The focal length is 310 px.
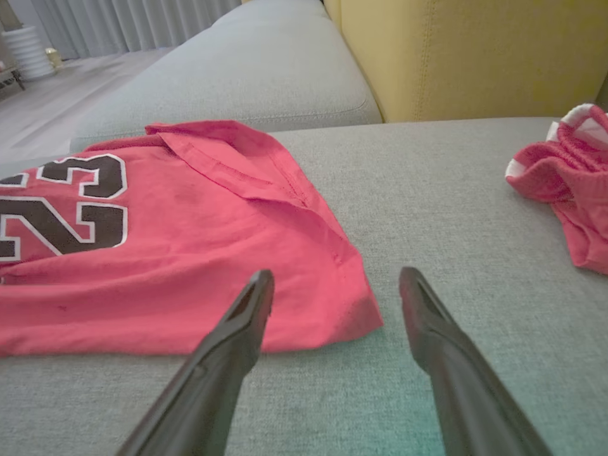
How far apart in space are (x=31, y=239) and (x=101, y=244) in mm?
36

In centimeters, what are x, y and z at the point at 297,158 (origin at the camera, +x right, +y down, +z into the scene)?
(-0.5, -6.2, 28.9)

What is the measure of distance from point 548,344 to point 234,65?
0.708 meters

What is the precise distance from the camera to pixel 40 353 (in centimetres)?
15.7

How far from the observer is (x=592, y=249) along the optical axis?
148 mm

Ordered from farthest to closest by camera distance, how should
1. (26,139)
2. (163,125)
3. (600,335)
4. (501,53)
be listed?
(26,139) → (501,53) → (163,125) → (600,335)

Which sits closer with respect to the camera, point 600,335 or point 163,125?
point 600,335

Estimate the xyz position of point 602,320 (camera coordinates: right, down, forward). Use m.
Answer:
(0.146, 0.045, 0.134)

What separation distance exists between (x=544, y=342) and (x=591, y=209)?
7.8 centimetres

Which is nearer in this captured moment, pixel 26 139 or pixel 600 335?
pixel 600 335

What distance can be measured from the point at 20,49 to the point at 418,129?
3559 mm

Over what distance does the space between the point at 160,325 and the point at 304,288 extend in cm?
7.3

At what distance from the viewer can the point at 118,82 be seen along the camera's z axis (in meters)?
2.374

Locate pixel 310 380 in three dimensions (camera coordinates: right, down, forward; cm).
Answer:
(0.3, 6.6, 13.1)

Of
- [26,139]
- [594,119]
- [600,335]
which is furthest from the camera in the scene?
[26,139]

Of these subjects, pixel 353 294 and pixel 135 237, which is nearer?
pixel 353 294

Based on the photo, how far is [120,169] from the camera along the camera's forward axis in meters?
0.240

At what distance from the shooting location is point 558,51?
0.397 meters

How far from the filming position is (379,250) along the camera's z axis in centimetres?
18.4

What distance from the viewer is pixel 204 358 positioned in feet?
0.239

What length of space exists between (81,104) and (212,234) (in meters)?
2.345

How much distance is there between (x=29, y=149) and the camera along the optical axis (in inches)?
59.89

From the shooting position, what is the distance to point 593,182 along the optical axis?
14.4cm
